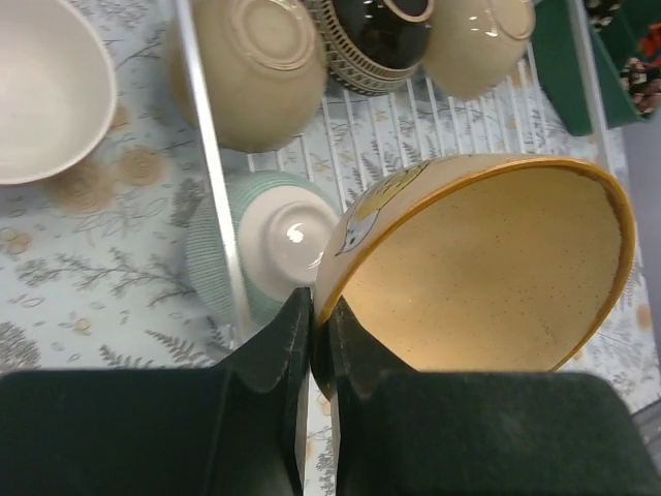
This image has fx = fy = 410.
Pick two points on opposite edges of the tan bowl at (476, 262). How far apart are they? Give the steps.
Actual span ≈ 10.5 cm
Edges: (316, 279), (634, 251)
Span in pixels = √((634 − 316)² + (279 − 251)²) = 319 px
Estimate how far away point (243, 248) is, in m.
0.225
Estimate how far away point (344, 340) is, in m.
0.096
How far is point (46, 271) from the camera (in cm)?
25.8
